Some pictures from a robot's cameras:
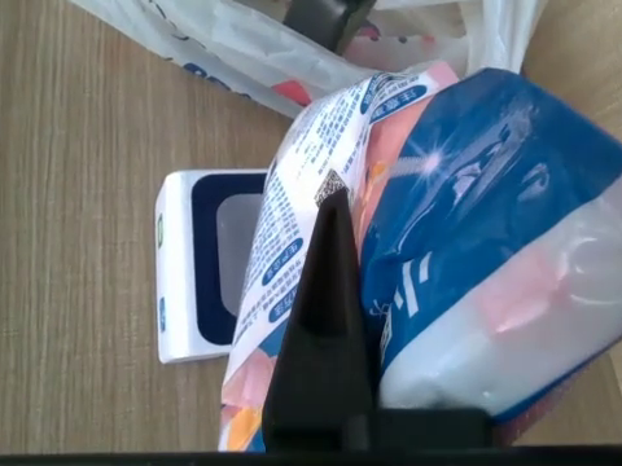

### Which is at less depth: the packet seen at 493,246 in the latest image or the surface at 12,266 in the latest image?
packet seen at 493,246 in the latest image

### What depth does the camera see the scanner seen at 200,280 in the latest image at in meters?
0.188

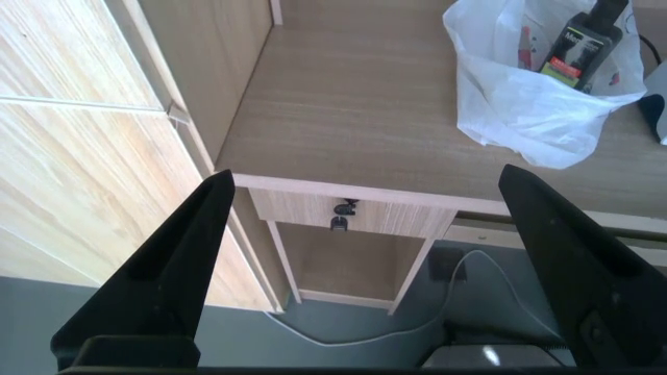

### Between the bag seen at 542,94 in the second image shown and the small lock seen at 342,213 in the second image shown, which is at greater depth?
small lock

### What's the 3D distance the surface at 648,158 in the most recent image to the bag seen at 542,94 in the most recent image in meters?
0.202

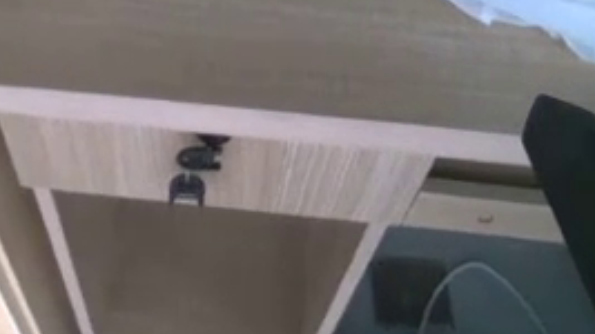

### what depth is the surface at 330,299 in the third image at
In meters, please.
0.747

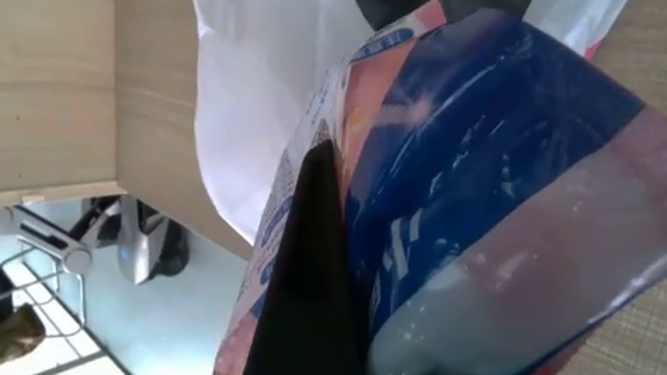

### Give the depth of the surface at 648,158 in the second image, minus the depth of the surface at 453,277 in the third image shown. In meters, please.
-0.731

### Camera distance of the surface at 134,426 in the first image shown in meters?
0.212

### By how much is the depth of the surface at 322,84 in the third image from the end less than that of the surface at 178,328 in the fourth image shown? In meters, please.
1.452

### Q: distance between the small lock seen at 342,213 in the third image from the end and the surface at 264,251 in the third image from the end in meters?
0.287

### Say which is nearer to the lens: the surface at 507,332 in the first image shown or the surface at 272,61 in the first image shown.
surface at 507,332 in the first image shown

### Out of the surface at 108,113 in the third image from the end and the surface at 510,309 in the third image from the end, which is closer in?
surface at 108,113 in the third image from the end

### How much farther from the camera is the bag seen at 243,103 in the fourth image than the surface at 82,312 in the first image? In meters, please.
0.064

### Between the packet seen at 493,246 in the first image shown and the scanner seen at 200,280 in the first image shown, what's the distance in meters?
0.148

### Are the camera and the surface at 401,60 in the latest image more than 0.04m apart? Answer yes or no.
yes

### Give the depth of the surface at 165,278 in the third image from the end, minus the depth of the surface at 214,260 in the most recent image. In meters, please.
-1.652

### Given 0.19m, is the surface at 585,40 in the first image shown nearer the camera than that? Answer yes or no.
no

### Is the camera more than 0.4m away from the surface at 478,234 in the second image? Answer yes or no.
yes

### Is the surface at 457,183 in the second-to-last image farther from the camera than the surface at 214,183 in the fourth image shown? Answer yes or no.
yes

